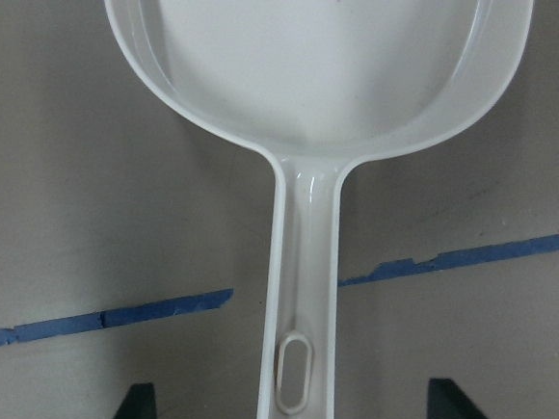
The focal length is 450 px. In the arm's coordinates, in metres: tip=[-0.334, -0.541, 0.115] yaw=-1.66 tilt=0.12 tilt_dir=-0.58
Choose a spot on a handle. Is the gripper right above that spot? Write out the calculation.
Handle: at (283, 400)
Spot straight below the gripper: (279, 368)
Error right in the image ≈ 0.002 m
Error up in the image ≈ -0.016 m
Image right, in the arm's axes = (cos(yaw), sin(yaw)) = (cos(-1.66), sin(-1.66)) = (-0.089, -0.996)
Image up, in the arm's axes = (-sin(yaw), cos(yaw)) = (0.996, -0.089)
Move = error right × image right + error up × image up = 0.002 × (-0.089, -0.996) + (-0.016) × (0.996, -0.089) = (-0.016, -0.001) m
Goal = tip + move = (-0.334, -0.541) + (-0.016, -0.001) = (-0.350, -0.542) m
Distance to move = √((-0.016)² + (-0.001)²) = 0.016 m
Lined up (within 0.02 m)? 0.016 < 0.02, so yes
